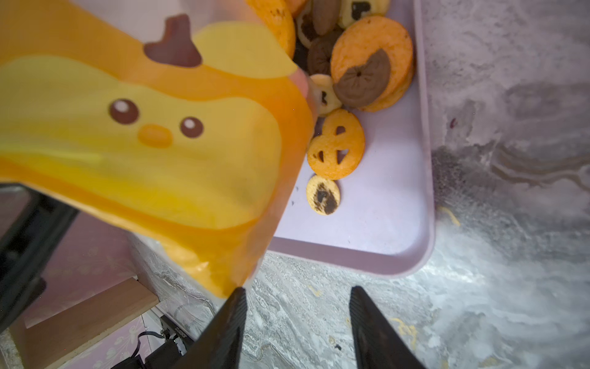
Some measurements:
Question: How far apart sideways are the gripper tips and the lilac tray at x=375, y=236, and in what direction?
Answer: 5.7 centimetres right.

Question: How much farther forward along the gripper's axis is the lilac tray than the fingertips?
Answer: 5.6 centimetres.

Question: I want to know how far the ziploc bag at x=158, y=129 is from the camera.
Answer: 7.0 centimetres.

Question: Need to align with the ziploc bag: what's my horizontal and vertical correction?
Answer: 4.7 centimetres left, 7.1 centimetres up.

